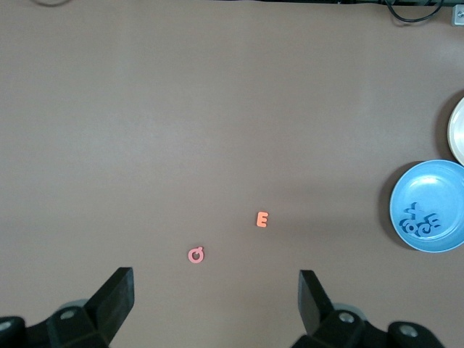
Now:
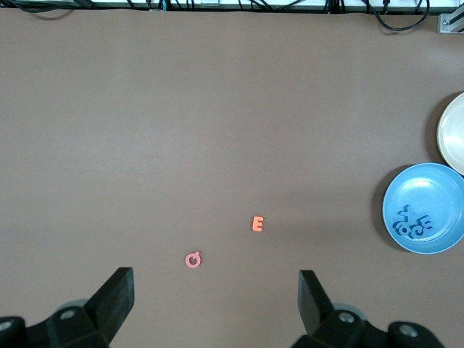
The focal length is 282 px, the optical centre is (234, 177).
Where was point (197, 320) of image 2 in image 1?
[199, 316]
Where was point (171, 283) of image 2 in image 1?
[173, 278]
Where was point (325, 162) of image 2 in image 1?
[332, 157]
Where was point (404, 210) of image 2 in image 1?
[412, 208]
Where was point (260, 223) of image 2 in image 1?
[265, 219]
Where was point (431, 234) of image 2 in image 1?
[439, 232]
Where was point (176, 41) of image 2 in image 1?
[181, 31]
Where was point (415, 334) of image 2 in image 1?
on the gripper
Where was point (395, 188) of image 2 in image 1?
[403, 185]
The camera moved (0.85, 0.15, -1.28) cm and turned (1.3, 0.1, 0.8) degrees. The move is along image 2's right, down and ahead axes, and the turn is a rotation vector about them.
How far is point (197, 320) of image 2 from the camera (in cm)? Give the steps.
Same point in image 1: (199, 316)
Lens distortion: small
With the camera's turn undone = (199, 316) rotated by (-1.3, -0.1, -0.8) degrees = (200, 325)
Parallax in y = 325 - 320 = 5 px, too small to triangulate
Depth ≈ 62.8 cm
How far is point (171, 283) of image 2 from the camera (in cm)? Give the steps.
Same point in image 1: (173, 278)
Lens distortion: small
With the camera's turn undone = (173, 278) rotated by (-1.3, -0.1, -0.8) degrees = (173, 286)
Parallax in y = 286 - 283 = 3 px, too small to triangulate
Depth ≈ 62.5 cm
